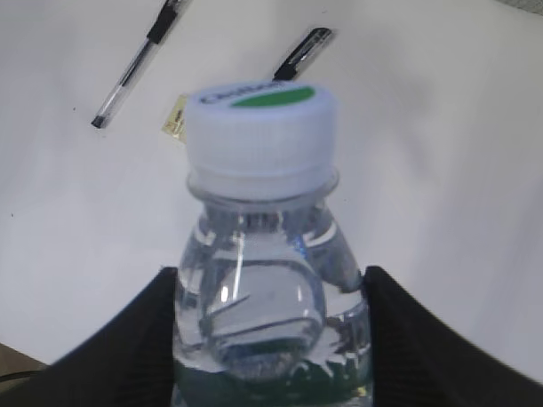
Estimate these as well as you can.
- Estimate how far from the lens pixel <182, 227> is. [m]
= 0.347
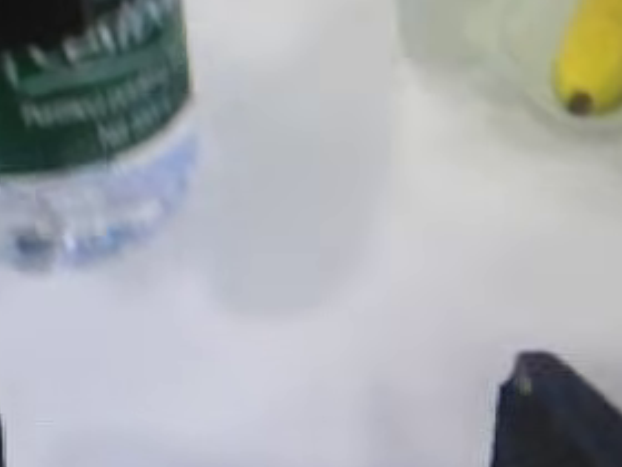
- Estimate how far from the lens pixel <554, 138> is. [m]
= 0.504
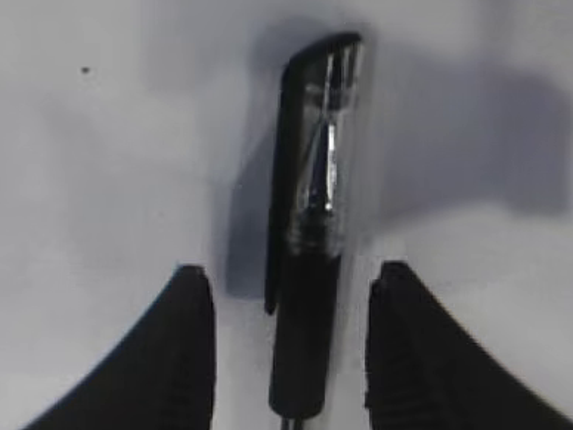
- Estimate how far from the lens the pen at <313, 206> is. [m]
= 0.124
